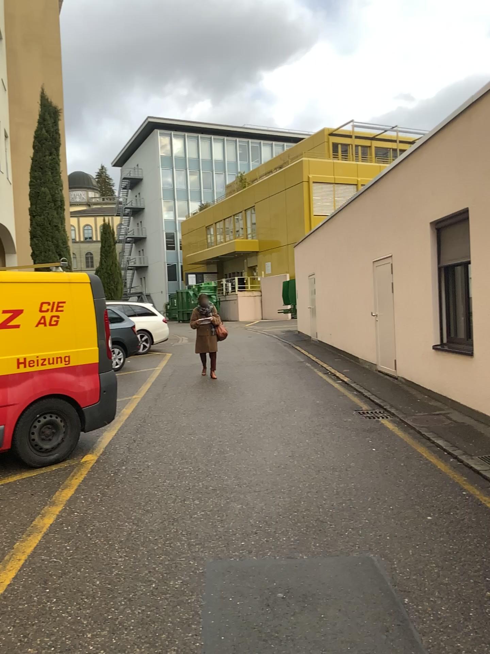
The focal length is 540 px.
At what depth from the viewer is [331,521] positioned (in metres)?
3.78

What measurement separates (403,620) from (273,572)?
2.39ft

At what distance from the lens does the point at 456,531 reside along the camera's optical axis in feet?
11.7

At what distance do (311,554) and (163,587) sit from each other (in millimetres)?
932

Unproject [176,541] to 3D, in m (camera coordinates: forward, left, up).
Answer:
(3.49, 0.44, -1.43)

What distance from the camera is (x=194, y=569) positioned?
3.14 metres

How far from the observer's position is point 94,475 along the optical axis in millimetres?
4809

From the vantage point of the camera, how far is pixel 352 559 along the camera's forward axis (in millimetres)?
3143

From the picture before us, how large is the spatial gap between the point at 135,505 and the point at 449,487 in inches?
96.5

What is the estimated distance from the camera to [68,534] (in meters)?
3.66

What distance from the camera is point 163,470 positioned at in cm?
483

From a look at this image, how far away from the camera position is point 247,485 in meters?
4.45

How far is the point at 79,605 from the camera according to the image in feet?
9.23

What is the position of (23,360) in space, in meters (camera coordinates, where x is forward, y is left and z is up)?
(5.00, 2.04, -0.37)

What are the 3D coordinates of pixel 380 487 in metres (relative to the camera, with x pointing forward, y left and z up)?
(4.35, -1.10, -1.35)
